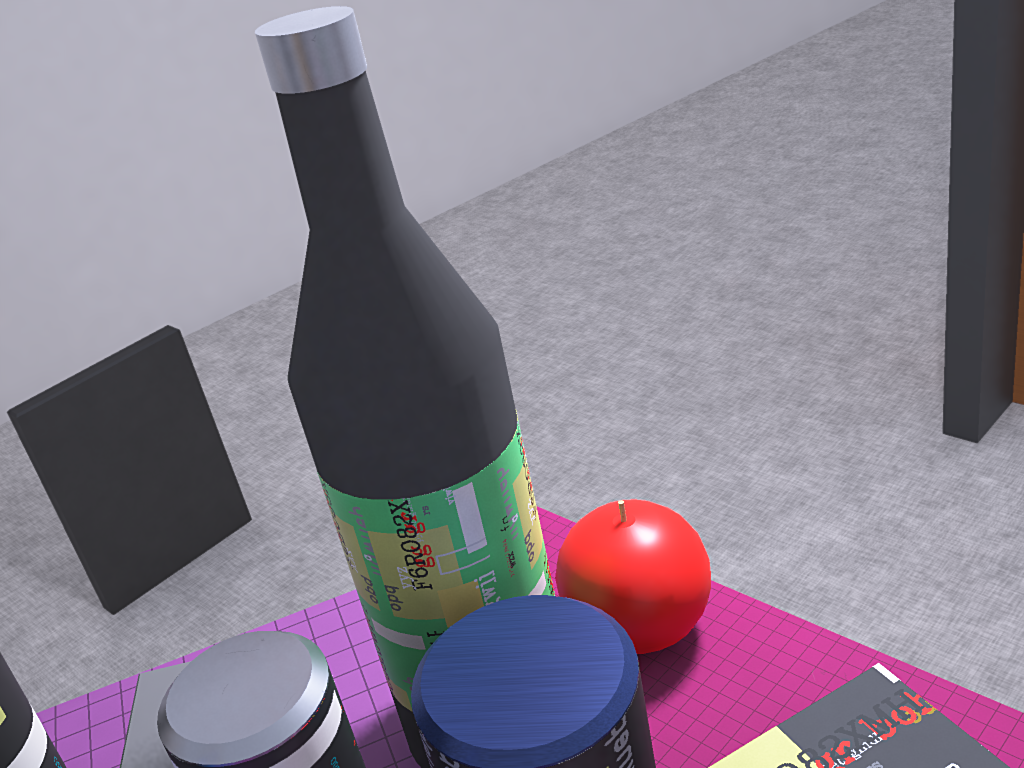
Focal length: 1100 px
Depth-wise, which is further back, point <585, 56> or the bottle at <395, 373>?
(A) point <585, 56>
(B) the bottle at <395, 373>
A
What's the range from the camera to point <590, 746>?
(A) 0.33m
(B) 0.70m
A
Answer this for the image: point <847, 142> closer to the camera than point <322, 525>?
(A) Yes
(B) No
B
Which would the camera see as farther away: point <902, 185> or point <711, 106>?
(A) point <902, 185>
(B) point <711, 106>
B
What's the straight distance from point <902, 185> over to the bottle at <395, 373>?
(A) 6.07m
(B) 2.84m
B
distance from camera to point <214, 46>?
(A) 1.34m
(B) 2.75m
B
